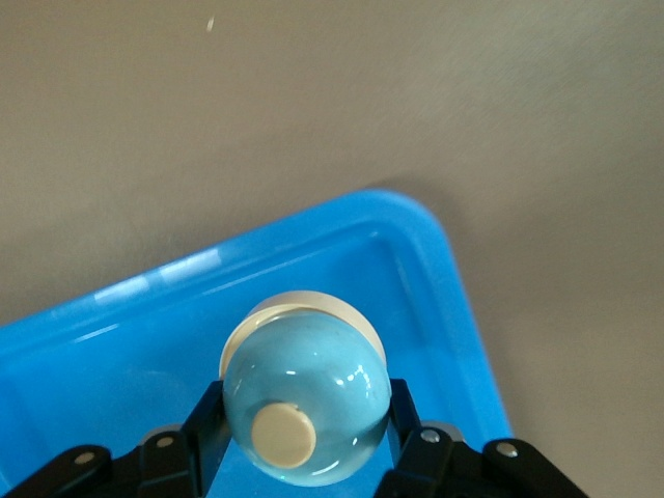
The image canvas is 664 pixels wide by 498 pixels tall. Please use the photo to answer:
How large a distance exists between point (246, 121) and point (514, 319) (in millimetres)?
174

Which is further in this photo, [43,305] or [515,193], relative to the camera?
[43,305]

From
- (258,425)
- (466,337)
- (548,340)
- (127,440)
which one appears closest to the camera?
(258,425)

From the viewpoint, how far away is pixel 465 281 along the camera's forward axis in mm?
212

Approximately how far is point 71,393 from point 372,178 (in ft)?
0.717

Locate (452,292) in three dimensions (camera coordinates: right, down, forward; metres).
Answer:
(0.054, 0.019, 0.183)

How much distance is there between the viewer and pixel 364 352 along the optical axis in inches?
5.13

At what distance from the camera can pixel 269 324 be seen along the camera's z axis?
0.442 feet

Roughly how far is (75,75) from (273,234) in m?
0.138

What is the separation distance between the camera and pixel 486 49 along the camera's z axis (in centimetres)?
18.9

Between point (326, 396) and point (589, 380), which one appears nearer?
point (326, 396)

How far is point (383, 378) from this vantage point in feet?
0.433

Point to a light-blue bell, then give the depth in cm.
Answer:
[307, 399], 11.9 cm

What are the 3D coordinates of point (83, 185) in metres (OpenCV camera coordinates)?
(-0.137, -0.036, 0.217)

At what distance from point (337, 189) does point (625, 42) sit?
0.149 metres

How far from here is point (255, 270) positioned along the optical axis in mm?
215

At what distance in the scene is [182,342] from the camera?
228 mm

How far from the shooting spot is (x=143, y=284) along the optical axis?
0.613 ft
